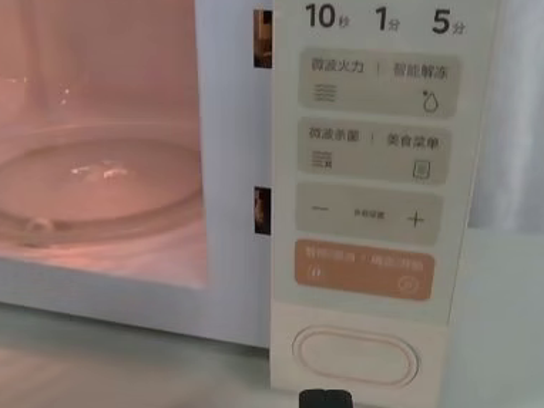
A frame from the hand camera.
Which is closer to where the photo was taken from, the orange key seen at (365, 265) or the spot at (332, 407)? The spot at (332, 407)
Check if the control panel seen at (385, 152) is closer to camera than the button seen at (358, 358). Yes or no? Yes
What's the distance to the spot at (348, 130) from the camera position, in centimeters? 21.3 cm
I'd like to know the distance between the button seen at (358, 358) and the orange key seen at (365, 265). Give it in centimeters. 5.0 cm
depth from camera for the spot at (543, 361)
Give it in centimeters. 31.4 cm
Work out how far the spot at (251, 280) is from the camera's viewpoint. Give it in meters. 0.266 m
